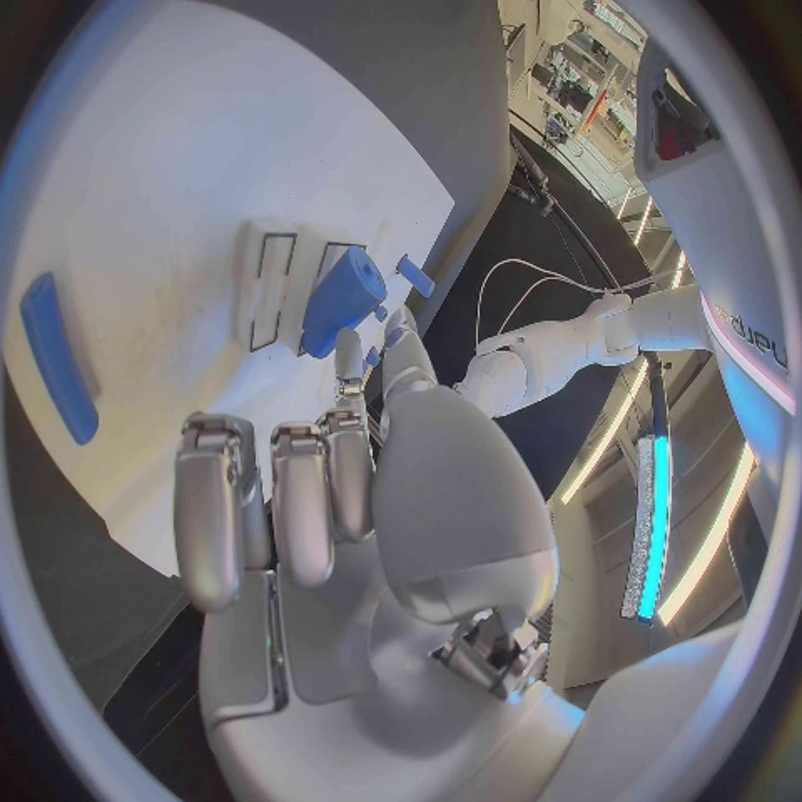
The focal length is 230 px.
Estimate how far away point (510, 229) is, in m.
0.576
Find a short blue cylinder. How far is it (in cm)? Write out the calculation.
Pixel: (351, 288)
Edges: (319, 285), (358, 324)
Apparent size = √((358 − 319)² + (324 − 285)²) = 55 px
Actual size ≈ 3.0 cm
Distance = focal length × actual size / apparent size = 230 × 3.0 / 55 = 12.5 cm
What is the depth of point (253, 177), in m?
0.065
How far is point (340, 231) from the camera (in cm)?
13.2
